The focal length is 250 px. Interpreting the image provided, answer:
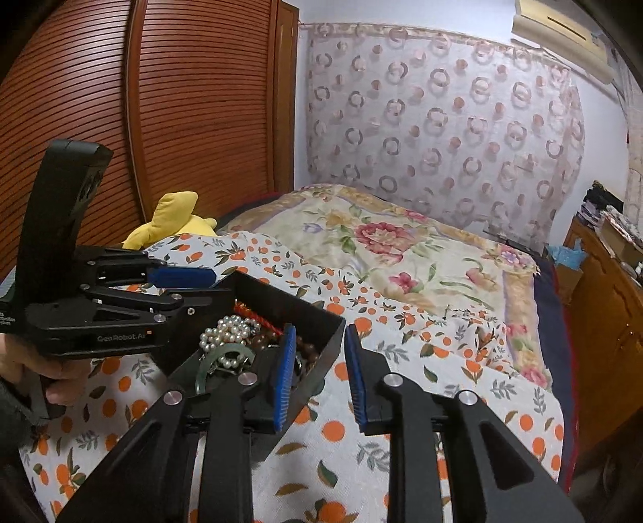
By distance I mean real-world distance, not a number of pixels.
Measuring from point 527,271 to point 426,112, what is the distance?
1319mm

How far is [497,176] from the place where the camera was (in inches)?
54.11

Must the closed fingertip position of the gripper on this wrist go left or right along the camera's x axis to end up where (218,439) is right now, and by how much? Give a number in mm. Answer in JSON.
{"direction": "left", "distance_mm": 28}

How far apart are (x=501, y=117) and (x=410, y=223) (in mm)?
1197

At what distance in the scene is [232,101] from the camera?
831 mm

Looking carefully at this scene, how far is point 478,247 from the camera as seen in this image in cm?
99.9

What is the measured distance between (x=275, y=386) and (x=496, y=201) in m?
2.022

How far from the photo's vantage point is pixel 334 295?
0.670 meters

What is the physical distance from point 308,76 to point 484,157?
1589mm

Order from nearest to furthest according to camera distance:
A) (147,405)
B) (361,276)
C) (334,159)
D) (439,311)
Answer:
1. (147,405)
2. (439,311)
3. (361,276)
4. (334,159)

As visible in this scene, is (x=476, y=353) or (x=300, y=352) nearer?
(x=300, y=352)

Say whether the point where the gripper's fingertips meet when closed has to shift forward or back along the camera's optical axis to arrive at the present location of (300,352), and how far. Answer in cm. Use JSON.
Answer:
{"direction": "forward", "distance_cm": 9.8}

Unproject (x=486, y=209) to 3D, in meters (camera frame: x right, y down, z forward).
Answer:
(1.281, -0.479, 1.549)

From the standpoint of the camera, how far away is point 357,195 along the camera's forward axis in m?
1.307

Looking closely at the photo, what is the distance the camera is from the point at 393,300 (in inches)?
27.16

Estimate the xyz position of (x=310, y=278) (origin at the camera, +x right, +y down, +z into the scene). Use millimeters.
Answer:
(-25, 17, 650)

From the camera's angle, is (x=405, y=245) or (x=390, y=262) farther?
(x=405, y=245)

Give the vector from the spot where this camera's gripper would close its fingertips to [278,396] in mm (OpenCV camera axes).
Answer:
(-15, 5, -55)

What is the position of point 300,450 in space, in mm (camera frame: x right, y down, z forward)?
(-16, 142, 159)

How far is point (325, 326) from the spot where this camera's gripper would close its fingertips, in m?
0.082

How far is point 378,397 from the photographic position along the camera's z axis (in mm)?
73

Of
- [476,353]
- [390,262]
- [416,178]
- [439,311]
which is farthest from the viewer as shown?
[416,178]

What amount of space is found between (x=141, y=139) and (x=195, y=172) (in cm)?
29.1

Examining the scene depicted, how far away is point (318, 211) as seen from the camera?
3.677 feet

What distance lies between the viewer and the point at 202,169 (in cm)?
86.5

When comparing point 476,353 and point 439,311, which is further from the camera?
point 439,311

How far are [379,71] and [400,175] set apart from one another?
2.915 feet
